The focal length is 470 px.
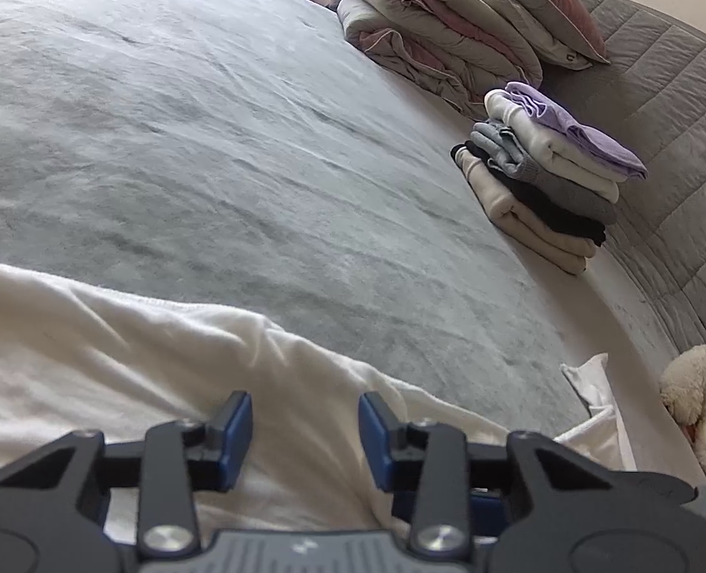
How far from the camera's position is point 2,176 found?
17.0 cm

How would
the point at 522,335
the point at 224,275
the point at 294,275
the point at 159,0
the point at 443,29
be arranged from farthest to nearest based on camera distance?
the point at 443,29 > the point at 159,0 > the point at 522,335 > the point at 294,275 > the point at 224,275

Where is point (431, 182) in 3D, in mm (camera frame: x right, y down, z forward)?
(91, -118, 518)

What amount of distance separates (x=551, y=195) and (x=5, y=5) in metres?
0.65

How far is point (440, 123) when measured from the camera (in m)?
0.81

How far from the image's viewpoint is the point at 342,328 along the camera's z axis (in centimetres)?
24.5

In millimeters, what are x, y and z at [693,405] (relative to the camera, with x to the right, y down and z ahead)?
(481, 161, 508)

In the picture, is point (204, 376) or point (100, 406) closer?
point (100, 406)

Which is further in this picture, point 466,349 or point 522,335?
point 522,335

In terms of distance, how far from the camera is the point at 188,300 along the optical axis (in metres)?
0.19

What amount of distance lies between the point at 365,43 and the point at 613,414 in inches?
37.29

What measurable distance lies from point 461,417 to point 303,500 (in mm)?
114

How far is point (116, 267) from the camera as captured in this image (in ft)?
0.59

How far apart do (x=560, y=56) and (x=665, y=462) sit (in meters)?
1.10

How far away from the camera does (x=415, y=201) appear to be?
45.3 cm

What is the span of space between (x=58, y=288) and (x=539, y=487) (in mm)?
153

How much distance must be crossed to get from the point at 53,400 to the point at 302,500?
0.09 m

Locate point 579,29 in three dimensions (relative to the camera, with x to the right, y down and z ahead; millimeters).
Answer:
(626, -681, 1005)

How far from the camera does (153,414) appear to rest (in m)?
0.14

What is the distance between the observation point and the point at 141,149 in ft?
0.81

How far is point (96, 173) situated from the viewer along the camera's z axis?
212mm

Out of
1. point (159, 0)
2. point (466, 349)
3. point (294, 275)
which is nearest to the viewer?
point (294, 275)
